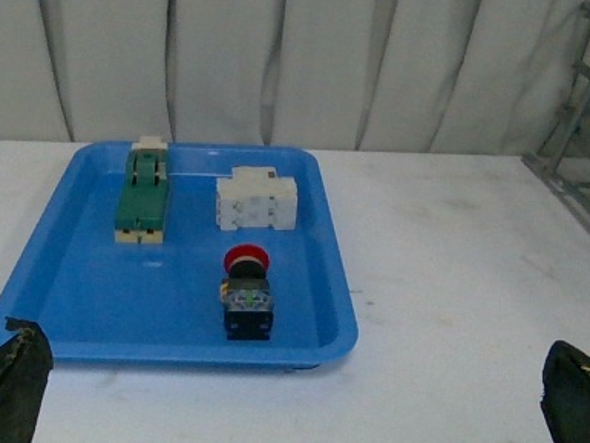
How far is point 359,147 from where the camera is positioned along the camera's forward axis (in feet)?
2.47

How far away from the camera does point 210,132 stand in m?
0.71

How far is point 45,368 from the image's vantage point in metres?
0.10

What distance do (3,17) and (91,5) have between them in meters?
0.09

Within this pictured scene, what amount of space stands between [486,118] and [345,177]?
0.18 meters

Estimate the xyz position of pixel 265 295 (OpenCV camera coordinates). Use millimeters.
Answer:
(-22, 54, 455)

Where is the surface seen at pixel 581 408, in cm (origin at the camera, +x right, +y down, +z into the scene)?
(4.2, 2.7, 9.5)

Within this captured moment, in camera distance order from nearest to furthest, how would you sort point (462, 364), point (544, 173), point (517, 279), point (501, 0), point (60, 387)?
point (60, 387), point (462, 364), point (517, 279), point (501, 0), point (544, 173)

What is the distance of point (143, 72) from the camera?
0.66 metres

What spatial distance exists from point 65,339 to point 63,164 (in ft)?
0.95

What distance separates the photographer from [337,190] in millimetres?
670

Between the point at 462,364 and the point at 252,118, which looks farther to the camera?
the point at 252,118

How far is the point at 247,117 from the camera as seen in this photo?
2.304 feet

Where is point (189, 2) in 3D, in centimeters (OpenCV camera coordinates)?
(-10.9, -22.7, 62.0)

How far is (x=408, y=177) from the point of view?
711 millimetres

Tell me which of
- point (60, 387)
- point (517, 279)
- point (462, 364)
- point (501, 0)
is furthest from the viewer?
point (501, 0)

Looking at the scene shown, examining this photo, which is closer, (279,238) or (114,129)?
(279,238)

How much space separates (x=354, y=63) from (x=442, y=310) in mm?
305

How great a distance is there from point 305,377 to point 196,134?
0.36 metres

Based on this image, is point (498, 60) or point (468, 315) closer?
point (468, 315)

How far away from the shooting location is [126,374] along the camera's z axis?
0.42 meters

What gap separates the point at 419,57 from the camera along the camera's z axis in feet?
2.24

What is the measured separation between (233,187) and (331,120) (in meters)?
0.20
